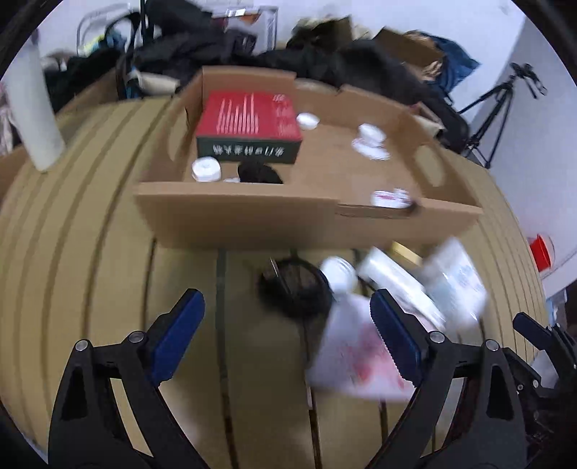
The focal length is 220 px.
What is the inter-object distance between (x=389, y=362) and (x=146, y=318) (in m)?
0.180

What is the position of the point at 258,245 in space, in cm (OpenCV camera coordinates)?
(-2.1, 1.1, 16.5)

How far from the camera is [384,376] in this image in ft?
0.399

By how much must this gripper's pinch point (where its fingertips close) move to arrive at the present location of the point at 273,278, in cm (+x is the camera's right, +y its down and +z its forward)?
(-0.9, -0.1, 2.3)

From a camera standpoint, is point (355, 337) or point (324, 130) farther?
point (324, 130)

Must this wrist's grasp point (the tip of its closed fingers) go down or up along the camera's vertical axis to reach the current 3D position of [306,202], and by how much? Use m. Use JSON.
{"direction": "up", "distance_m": 0.050}

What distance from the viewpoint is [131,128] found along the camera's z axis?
231 mm

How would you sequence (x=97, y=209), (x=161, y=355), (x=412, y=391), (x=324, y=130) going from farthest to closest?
(x=324, y=130) → (x=97, y=209) → (x=412, y=391) → (x=161, y=355)

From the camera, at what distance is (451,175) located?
0.211m

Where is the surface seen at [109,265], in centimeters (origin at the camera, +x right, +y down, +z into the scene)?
(-15.1, 2.9, 14.3)

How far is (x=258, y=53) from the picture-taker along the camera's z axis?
1.637 ft

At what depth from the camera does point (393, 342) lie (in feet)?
0.257

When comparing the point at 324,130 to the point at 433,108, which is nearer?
the point at 324,130

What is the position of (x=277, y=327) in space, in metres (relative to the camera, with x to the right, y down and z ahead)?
(-0.006, 0.070, 0.151)

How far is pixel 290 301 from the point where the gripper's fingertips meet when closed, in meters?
0.023

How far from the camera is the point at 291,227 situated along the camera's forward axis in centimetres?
14.6

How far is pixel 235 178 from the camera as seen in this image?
202 millimetres

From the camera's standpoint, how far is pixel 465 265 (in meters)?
0.159

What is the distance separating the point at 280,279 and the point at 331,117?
238 millimetres

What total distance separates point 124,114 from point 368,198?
1.241ft

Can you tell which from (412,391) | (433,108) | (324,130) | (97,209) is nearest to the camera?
(412,391)

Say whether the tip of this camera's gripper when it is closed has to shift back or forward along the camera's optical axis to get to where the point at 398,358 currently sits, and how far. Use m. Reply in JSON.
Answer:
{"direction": "back", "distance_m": 0.059}

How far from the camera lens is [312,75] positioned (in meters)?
0.449

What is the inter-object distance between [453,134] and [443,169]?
13.29 inches

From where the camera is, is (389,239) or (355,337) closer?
(355,337)

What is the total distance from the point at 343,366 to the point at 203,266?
0.412ft

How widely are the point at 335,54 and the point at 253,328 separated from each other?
16.67 inches
